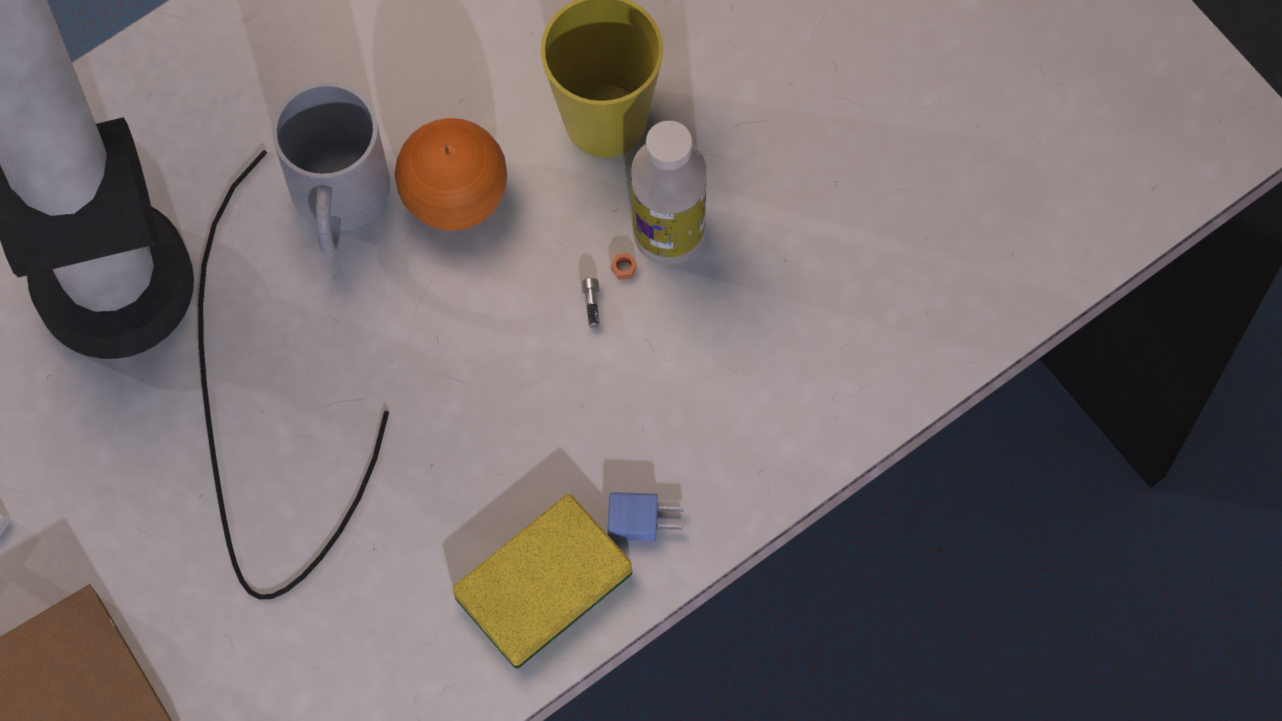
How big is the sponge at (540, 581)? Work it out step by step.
Physical size ~ 10.5 cm
Endpoints: (482, 630), (602, 530)
Size in the image = sqrt((602 - 482)**2 + (630 - 530)**2) = 156 px
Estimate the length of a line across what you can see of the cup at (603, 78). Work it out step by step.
Physical size ~ 7.7 cm
Endpoints: (548, 78), (657, 78)
Size in the image = 657 - 548 = 109 px
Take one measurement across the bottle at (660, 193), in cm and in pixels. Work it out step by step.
Physical size ~ 4.9 cm
Endpoints: (632, 193), (705, 193)
Size in the image = 705 - 632 = 73 px
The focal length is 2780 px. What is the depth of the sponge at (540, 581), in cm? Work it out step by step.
Distance from the camera = focal length * physical size / size in the image = 2780 * 10.5 / 156 = 187.1 cm
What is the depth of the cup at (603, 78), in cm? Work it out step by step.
Distance from the camera = focal length * physical size / size in the image = 2780 * 7.7 / 109 = 196.4 cm
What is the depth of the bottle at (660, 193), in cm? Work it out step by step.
Distance from the camera = focal length * physical size / size in the image = 2780 * 4.9 / 73 = 186.6 cm
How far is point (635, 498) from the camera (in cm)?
187.9
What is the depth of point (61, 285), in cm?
190.9
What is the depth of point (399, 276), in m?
1.96
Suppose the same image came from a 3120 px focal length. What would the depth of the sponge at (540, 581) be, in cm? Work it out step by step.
Distance from the camera = focal length * physical size / size in the image = 3120 * 10.5 / 156 = 210.0 cm
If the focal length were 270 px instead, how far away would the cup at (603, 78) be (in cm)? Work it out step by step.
Distance from the camera = focal length * physical size / size in the image = 270 * 7.7 / 109 = 19.1 cm
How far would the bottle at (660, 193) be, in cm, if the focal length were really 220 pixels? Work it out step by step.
Distance from the camera = focal length * physical size / size in the image = 220 * 4.9 / 73 = 14.8 cm
